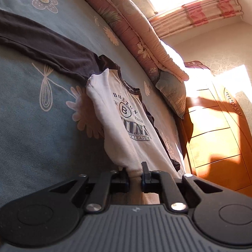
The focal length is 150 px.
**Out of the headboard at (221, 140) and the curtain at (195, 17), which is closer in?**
The headboard

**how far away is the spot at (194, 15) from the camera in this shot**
Roughly 1700 mm

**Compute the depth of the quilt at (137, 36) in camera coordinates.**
Roughly 876 mm

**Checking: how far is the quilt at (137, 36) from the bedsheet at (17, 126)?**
Roughly 966 mm

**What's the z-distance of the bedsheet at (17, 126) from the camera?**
Roughly 184 mm

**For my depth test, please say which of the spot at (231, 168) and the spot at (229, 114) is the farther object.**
The spot at (229, 114)

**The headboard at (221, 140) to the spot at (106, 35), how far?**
Roughly 1083 mm

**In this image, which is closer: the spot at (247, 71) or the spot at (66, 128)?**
The spot at (66, 128)

